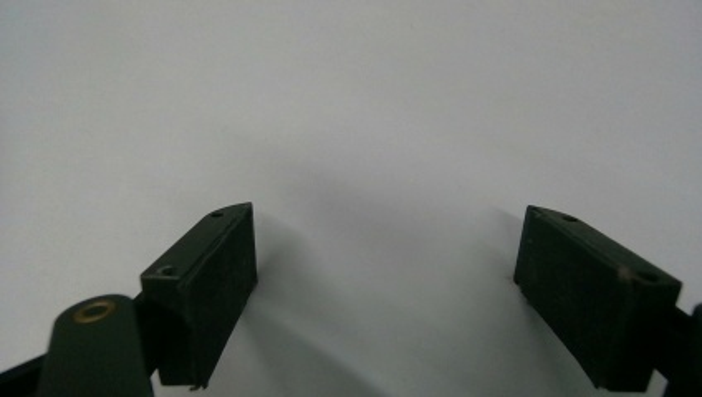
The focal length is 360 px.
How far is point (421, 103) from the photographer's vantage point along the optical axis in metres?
0.137

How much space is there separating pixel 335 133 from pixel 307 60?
0.041 m

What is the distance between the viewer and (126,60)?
14.9cm

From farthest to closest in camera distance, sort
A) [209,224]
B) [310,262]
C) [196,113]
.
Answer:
[196,113] → [310,262] → [209,224]

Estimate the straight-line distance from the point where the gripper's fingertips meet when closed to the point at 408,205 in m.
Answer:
0.011

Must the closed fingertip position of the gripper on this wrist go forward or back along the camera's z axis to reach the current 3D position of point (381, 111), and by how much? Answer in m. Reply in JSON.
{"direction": "forward", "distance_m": 0.022}

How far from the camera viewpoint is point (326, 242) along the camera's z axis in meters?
0.110

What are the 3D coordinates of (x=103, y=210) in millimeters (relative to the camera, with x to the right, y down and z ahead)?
(-79, 4, 115)

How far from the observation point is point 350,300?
101 mm

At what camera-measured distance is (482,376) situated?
0.303 ft

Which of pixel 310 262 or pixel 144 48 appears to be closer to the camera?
pixel 310 262

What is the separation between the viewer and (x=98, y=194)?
0.117 metres

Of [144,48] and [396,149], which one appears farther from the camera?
[144,48]

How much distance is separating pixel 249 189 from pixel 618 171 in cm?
12.5

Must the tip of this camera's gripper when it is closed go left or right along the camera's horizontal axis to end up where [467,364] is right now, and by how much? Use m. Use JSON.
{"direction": "right", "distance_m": 0.022}

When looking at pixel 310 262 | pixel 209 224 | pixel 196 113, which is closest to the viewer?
pixel 209 224

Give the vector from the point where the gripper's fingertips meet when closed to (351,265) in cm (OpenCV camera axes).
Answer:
(-0.8, 1.3, -0.6)

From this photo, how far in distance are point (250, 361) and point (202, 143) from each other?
7.6cm

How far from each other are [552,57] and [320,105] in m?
0.099

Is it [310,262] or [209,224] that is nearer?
[209,224]

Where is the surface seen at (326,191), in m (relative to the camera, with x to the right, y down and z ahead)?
(-0.008, -0.002, 0.118)

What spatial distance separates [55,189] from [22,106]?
1.81 inches

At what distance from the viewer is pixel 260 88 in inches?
5.55

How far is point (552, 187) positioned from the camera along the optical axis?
119 mm

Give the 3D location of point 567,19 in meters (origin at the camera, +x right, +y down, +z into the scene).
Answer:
(0.098, -0.081, 0.161)

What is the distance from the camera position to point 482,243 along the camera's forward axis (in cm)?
10.9

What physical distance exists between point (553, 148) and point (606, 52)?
6.2 cm
